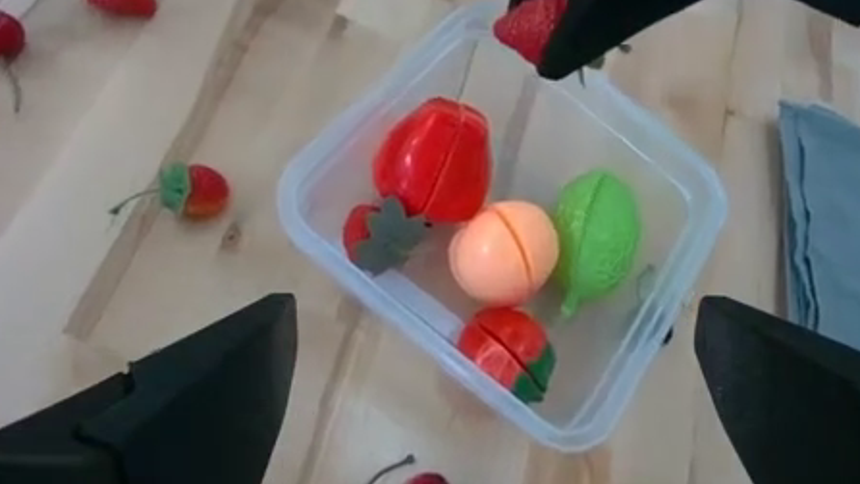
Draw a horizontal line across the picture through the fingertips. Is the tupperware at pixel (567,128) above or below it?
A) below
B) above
B)
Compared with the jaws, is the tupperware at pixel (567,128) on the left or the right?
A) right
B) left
A)
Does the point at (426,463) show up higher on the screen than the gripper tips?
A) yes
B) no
B)
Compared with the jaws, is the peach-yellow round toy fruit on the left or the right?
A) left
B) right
B)
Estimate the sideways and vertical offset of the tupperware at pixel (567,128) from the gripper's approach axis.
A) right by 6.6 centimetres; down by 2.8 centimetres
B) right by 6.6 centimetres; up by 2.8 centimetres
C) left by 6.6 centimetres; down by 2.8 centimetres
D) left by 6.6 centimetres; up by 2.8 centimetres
A)
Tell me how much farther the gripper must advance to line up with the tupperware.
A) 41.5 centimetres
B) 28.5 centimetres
B)
